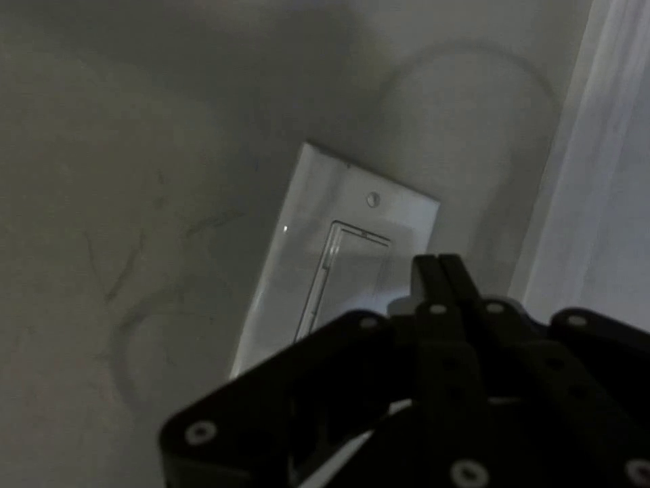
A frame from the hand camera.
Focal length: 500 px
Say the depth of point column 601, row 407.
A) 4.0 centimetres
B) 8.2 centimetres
B)

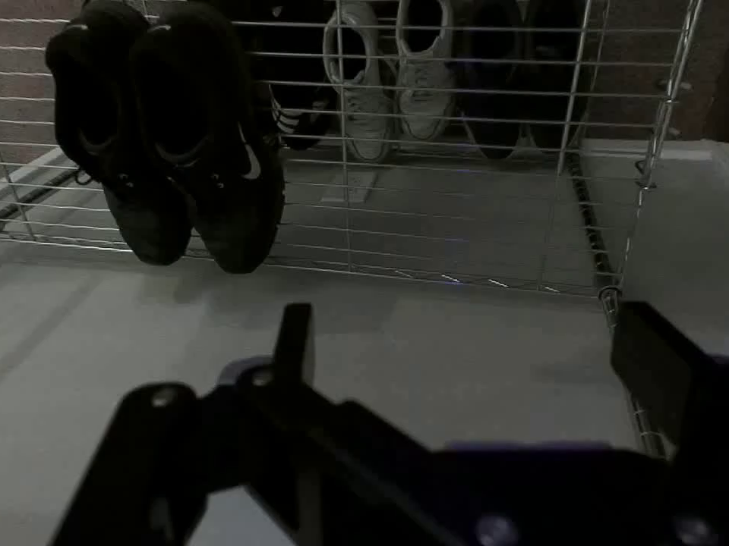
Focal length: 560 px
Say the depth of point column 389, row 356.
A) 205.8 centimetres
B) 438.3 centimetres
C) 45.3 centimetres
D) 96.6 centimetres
C)

